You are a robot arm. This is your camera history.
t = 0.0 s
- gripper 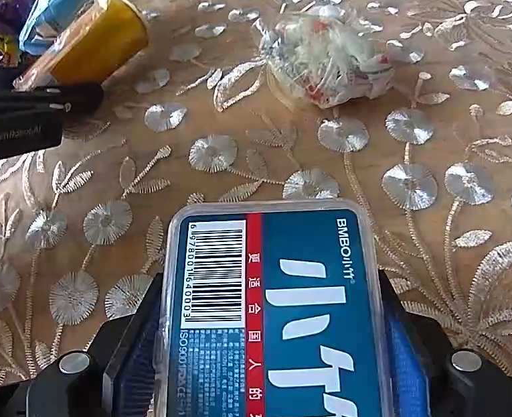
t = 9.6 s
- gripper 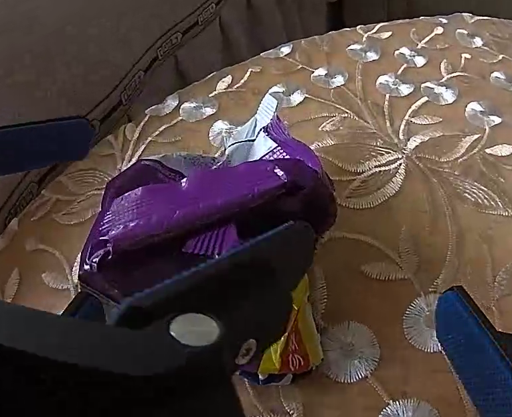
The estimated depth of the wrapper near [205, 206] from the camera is 121 millimeters.
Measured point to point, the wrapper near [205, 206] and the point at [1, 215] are 186 millimeters apart.
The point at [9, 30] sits 214 millimeters from the camera.
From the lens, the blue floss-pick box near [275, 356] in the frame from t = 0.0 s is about 88 millimeters away.
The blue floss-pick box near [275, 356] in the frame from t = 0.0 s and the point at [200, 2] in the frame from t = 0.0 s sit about 315 millimeters from each other.
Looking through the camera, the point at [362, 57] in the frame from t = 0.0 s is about 177 millimeters away.
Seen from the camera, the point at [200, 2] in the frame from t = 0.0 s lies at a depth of 319 millimeters.
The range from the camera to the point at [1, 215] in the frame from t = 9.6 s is 230 millimeters.
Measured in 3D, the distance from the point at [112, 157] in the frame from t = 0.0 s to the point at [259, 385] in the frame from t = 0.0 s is 160 millimeters.
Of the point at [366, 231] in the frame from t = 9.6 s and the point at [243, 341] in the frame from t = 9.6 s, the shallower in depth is the point at [243, 341] in the frame from t = 9.6 s.
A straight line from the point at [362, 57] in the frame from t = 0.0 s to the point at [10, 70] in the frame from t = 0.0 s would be 204 millimeters long.
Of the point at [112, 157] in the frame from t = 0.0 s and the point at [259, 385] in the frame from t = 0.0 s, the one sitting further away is the point at [112, 157] in the frame from t = 0.0 s.
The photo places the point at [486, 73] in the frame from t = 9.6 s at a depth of 237 millimeters.
